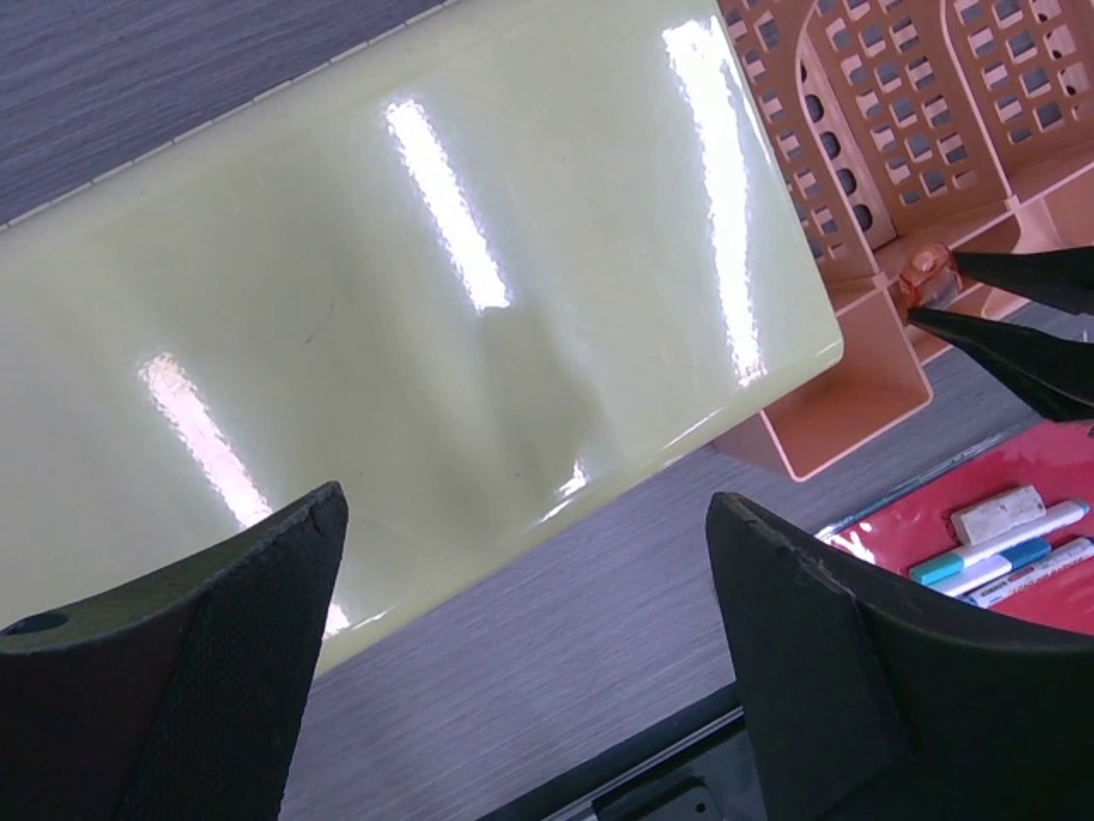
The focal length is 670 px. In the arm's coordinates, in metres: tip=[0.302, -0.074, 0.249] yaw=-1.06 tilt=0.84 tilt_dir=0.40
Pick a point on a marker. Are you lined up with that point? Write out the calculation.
Marker: at (1062, 513)
Spot straight below the gripper: (513, 468)
Gap right in the image ~ 0.361 m
Gap up in the image ~ -0.056 m
Image right, in the arm's axes = (cos(yaw), sin(yaw)) = (cos(-1.06), sin(-1.06)) = (0.489, -0.872)
Image up, in the arm's axes = (-sin(yaw), cos(yaw)) = (0.872, 0.489)
Move = gap right * image right + gap up * image up = 0.361 * (0.489, -0.872) + (-0.056) * (0.872, 0.489) = (0.128, -0.342) m
New position = tip + move = (0.302, -0.074) + (0.128, -0.342) = (0.430, -0.416) m
Length of the move = sqrt(0.128**2 + (-0.342)**2) = 0.365 m
Lined up (within 0.02 m)? 0.365 >= 0.02, so no
